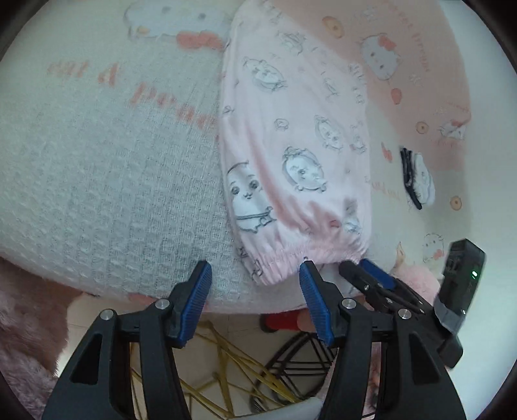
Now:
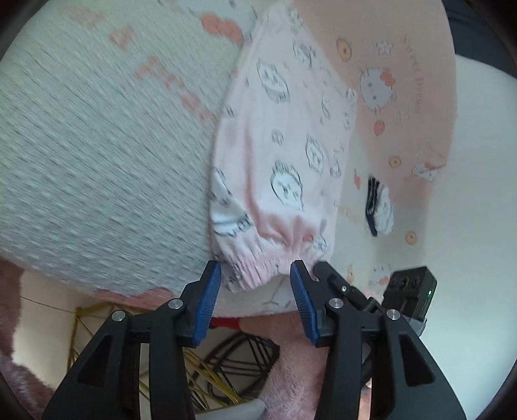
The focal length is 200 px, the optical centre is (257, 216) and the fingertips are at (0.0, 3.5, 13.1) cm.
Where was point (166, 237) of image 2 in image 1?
[186, 236]
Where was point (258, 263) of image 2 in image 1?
[278, 258]
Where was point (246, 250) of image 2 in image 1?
[266, 246]
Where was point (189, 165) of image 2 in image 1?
[196, 166]
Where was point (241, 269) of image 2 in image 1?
[262, 265]
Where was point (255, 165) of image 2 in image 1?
[262, 155]
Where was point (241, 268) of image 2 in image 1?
[262, 264]
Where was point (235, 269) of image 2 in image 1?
[256, 265]
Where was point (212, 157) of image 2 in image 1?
[218, 155]
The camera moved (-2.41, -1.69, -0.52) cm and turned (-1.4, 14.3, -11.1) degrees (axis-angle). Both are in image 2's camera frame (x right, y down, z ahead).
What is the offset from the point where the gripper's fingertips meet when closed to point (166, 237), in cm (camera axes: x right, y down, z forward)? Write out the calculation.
In image 1: (186, 236)
Lens distortion: small
Corrected for the turn = (186, 236) rotated by (1.4, -14.3, 11.1) degrees = (121, 212)
Disparity in x = 121 - 166 = -45 px
Pixels from centre = 121 - 257 = -136 px
Depth = (focal length * move right - pixels from centre * move ahead) / disparity = (200 * (-2.41) - (-136) * (-0.52)) / (-45) = (-482 - 70.72) / (-45) = -552.72 / (-45) = 12.3 cm
Right of the camera: about -6.1 cm
Down from the camera: about 1.4 cm
Offset = (right, down, depth) - fingertips = (-6.1, 1.4, 12.3) - (0.0, 3.5, 13.1) = (-6.1, -2.1, -0.8) cm
Between the fingers? no
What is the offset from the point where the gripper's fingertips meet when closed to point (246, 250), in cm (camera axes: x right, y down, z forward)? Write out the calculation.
In image 1: (266, 246)
Lens distortion: small
Corrected for the turn = (266, 246) rotated by (1.4, -14.3, 11.1) degrees = (210, 238)
Disparity in x = 210 - 246 = -36 px
Pixels from centre = 210 - 257 = -47 px
Depth = (focal length * move right - pixels from centre * move ahead) / disparity = (200 * (-2.41) - (-47) * (-0.52)) / (-36) = (-482 - 24.44) / (-36) = -506.44 / (-36) = 14.1 cm
Right of the camera = (x - centre x) * depth / focal length = (246 - 257) * 14.1 / 200 = -0.8 cm
Down from the camera = (y - centre y) * depth / focal length = (250 - 216) * 14.1 / 200 = 2.4 cm
Offset = (right, down, depth) - fingertips = (-0.8, 2.4, 14.1) - (0.0, 3.5, 13.1) = (-0.8, -1.1, 1.0) cm
Between the fingers? maybe
